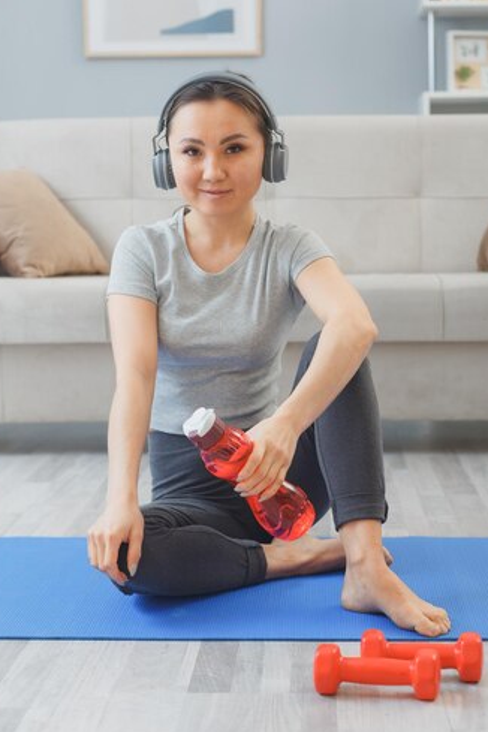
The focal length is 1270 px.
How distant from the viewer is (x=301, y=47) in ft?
17.3

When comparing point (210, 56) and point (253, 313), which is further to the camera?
point (210, 56)

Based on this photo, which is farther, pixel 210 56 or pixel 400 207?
pixel 210 56

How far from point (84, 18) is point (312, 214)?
212 centimetres

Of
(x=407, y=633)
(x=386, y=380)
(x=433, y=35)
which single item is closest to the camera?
(x=407, y=633)

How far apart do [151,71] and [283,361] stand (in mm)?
2513

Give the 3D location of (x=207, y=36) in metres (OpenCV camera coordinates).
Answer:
(-0.15, -1.38, 5.29)

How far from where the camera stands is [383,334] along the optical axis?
3097 mm

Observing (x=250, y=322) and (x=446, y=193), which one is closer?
(x=250, y=322)

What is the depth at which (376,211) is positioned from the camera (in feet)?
12.0

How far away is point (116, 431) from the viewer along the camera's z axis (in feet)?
5.64

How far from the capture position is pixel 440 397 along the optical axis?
3128 mm

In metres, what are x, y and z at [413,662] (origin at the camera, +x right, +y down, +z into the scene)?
(0.19, 0.34, 1.44)

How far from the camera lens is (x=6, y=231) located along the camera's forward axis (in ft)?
11.1

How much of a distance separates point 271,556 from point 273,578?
34 millimetres

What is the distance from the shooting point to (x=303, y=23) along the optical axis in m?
5.27

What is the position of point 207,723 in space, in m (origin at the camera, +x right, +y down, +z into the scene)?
(-0.04, 0.38, 1.36)

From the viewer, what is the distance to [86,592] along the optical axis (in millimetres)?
1849

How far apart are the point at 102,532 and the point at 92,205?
224cm

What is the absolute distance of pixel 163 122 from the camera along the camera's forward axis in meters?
1.84

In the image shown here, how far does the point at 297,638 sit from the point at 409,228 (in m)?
2.20

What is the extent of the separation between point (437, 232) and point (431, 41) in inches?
66.6

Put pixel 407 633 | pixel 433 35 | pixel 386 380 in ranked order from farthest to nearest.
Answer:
pixel 433 35, pixel 386 380, pixel 407 633
